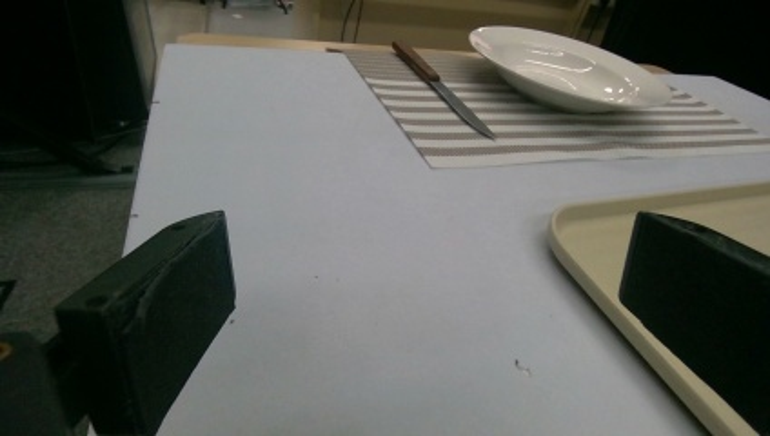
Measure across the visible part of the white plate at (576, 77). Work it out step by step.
Physical span ~ 18.9 cm
Opposite edges: (471, 42), (659, 105)
Apparent span = sqrt((659 - 471)**2 + (105 - 42)**2) = 198 px
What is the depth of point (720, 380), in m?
0.072
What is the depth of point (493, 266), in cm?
20.8
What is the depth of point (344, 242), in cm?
20.5
